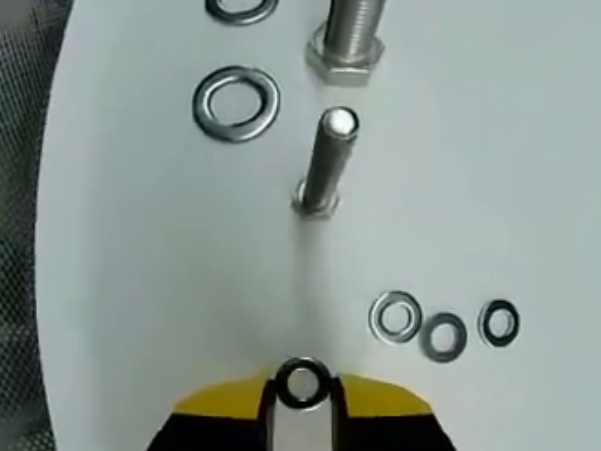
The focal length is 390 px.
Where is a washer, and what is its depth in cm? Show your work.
Location: (235, 132)
Edge pixels: (193, 104), (279, 104)
Span in the image = 279 − 193 = 86 px
Actual span ≈ 3.5 cm
Distance from the camera = focal length × actual span ÷ span in the image = 390 × 3.5 ÷ 86 = 15.9 cm
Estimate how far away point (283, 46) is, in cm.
16.3
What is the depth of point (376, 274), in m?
0.136
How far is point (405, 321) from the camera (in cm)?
13.1
